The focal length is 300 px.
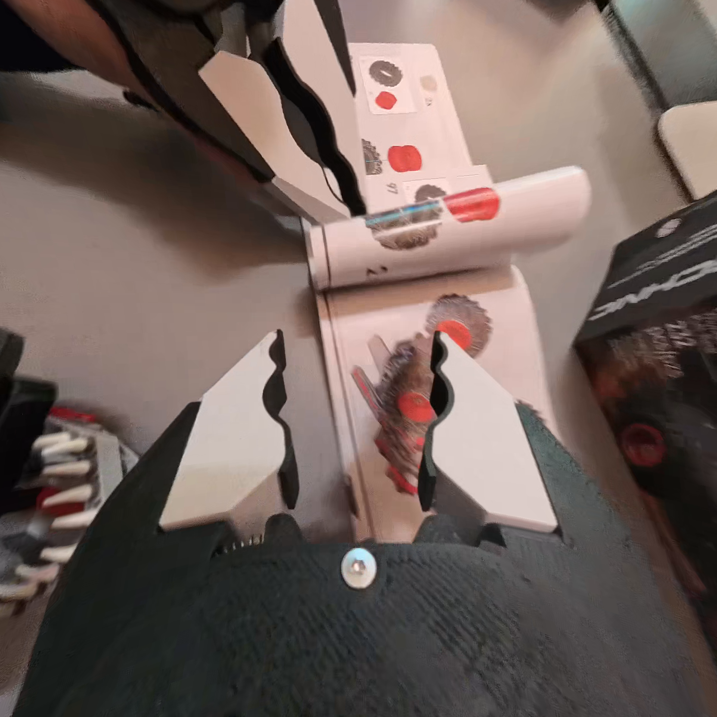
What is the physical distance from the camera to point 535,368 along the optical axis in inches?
7.50

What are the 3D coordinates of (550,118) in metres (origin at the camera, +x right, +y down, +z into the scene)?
(0.152, -0.190, 0.238)

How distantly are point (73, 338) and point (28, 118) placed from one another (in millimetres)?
149

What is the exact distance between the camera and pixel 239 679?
3.9 centimetres

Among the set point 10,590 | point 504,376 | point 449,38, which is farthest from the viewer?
point 449,38

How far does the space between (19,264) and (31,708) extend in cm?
21.9

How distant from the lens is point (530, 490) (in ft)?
0.216

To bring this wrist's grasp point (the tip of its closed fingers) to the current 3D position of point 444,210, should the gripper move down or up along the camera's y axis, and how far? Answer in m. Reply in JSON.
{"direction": "up", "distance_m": 0.058}

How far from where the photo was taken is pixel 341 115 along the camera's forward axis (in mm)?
148

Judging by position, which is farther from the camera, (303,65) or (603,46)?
(603,46)

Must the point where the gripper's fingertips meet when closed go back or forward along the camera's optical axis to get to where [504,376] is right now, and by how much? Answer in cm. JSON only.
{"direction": "forward", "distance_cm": 3.4}

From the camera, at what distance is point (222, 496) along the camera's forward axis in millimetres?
64

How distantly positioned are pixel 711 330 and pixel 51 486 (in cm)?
27.3

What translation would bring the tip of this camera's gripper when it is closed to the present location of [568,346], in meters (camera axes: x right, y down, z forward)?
(0.137, 0.007, 0.044)

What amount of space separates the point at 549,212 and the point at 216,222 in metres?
0.187

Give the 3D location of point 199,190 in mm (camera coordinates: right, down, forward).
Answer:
(-101, -106, 191)

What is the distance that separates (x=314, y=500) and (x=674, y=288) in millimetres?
209

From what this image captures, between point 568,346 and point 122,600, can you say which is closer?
point 122,600

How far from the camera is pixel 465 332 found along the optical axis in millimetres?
190

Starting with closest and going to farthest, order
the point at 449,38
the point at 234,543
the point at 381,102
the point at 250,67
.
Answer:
the point at 234,543
the point at 250,67
the point at 381,102
the point at 449,38

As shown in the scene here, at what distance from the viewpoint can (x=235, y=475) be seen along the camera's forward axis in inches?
2.69

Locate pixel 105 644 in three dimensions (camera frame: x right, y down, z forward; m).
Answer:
(-0.037, 0.042, 0.044)

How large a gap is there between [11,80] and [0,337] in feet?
0.803

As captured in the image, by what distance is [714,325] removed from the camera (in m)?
0.127

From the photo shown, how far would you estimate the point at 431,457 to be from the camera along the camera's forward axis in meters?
0.073

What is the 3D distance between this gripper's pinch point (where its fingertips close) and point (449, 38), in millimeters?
273

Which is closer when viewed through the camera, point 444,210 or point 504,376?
point 444,210
